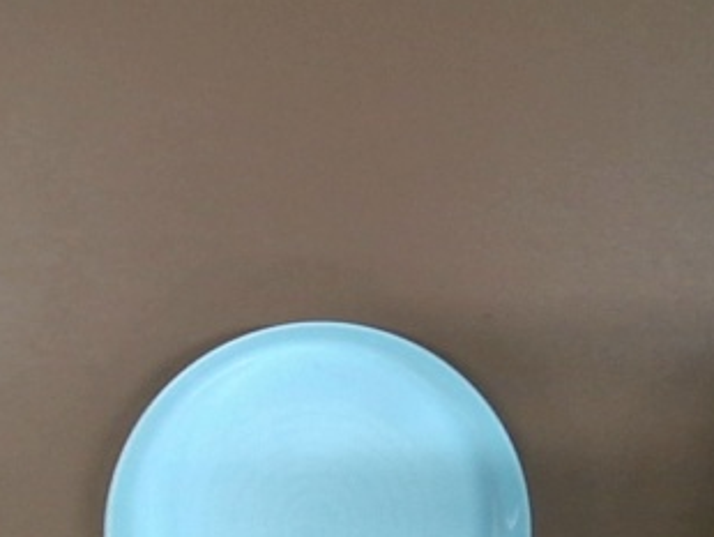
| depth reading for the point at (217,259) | 40.4 cm |
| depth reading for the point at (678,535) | 42.8 cm |
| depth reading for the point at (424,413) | 40.7 cm |
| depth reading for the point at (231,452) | 39.7 cm |
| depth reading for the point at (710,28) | 44.0 cm |
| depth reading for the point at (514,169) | 42.5 cm |
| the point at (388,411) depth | 40.6 cm |
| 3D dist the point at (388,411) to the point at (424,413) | 1.7 cm |
